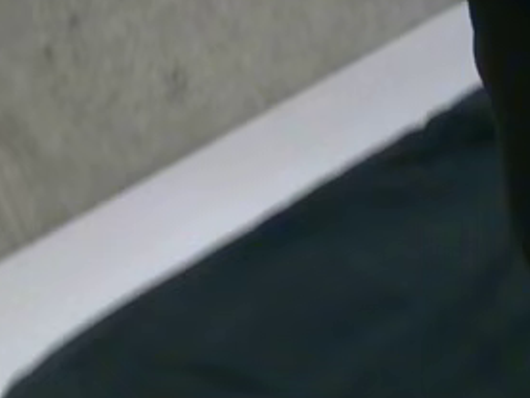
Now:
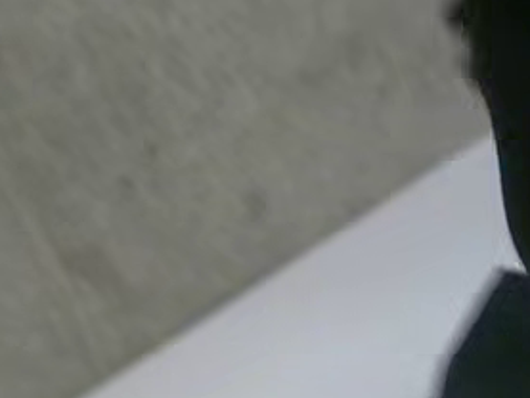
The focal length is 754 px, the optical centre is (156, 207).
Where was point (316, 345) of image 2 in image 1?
[222, 210]
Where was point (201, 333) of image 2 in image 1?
[116, 205]
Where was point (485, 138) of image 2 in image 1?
[403, 36]
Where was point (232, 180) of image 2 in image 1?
[153, 58]
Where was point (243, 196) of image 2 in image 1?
[164, 74]
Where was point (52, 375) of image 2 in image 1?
out of view
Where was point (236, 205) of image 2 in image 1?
[156, 83]
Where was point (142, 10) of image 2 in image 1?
out of view
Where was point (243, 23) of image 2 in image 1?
out of view
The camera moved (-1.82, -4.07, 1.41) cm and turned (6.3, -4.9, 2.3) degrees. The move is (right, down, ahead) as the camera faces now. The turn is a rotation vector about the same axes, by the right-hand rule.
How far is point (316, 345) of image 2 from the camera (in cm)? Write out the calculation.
Match in image 1: (222, 210)
Lens distortion: small
With the camera's turn undone = (222, 210) rotated by (-6.3, 4.9, -2.3) degrees = (290, 290)
Disparity in y = 290 - 345 = -55 px
Pixels from centre = 290 - 207 = 83 px
Depth = (focal length * move down - pixels from centre * move ahead) / disparity = (754 * (-4.07) - 83 * 1.41) / (-55) = (-3068.78 - 117.03) / (-55) = -3185.81 / (-55) = 57.9 cm
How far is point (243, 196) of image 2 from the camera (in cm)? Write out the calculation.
Match in image 1: (164, 74)
Lens distortion: small
With the camera's turn undone = (164, 74) rotated by (-6.3, 4.9, -2.3) degrees = (225, 156)
Disparity in y = 156 - 196 = -40 px
Pixels from centre = 156 - 207 = -51 px
Depth = (focal length * move down - pixels from centre * move ahead) / disparity = (754 * (-4.07) - (-51) * 1.41) / (-40) = (-3068.78 - (-71.91)) / (-40) = -2996.87 / (-40) = 74.9 cm
